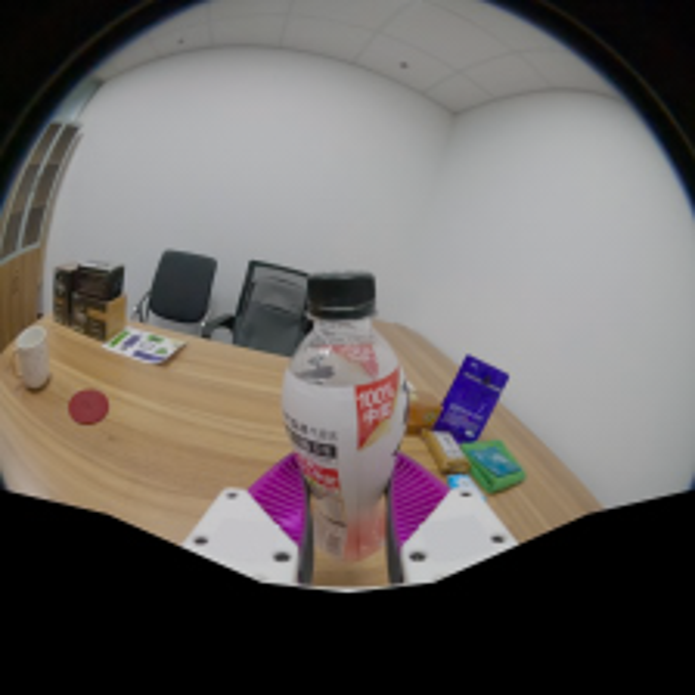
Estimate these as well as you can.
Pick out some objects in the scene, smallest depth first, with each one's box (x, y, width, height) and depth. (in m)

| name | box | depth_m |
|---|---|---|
| green packet | [459, 441, 65, 52] | 0.462 |
| yellow snack package | [422, 428, 47, 47] | 0.471 |
| blue purple snack bag | [434, 357, 75, 87] | 0.559 |
| black office chair | [202, 261, 108, 96] | 1.212 |
| black office chair | [133, 251, 84, 81] | 1.264 |

